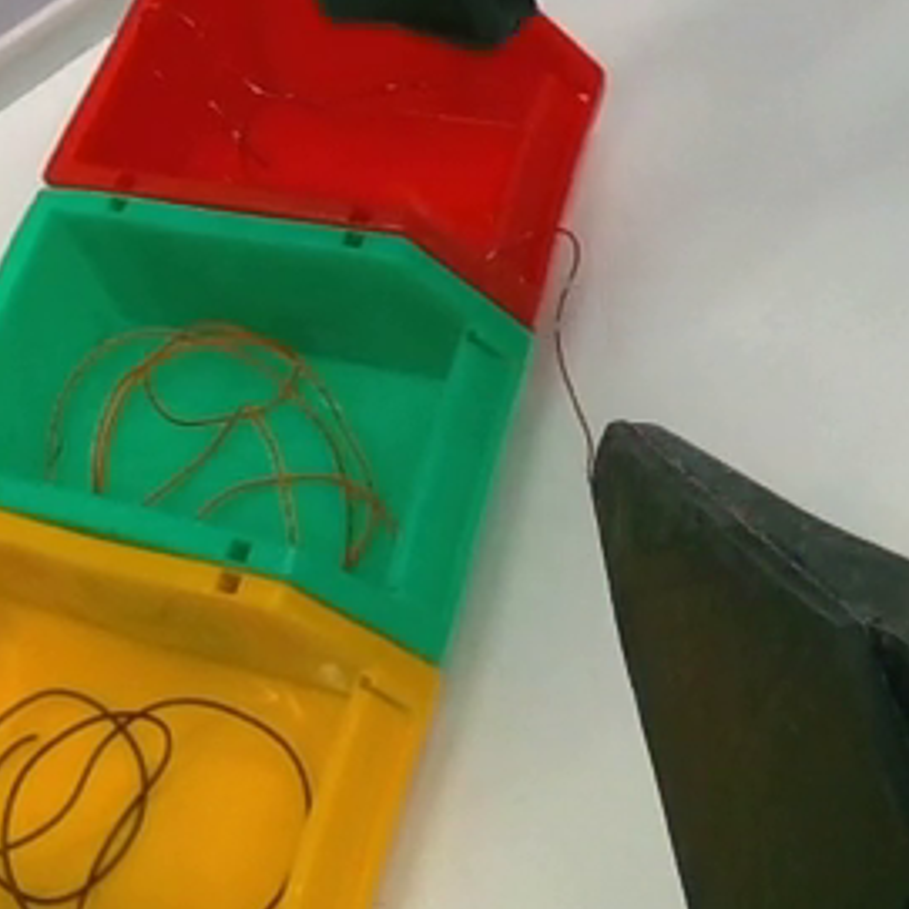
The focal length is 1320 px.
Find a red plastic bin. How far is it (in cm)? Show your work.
Position in the image: (236, 102)
Edges: (110, 47), (571, 181)
Size in pixels = sqrt((571 - 110)**2 + (181 - 47)**2) = 480 px
Physical size ~ 18.4 cm
Distance from the camera = focal length * physical size / size in pixels = 1320 * 18.4 / 480 = 50.6 cm
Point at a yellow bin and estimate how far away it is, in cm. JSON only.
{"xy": [119, 773], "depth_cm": 42.8}
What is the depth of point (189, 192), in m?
0.456
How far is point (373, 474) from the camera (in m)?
0.467
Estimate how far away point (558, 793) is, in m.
0.401
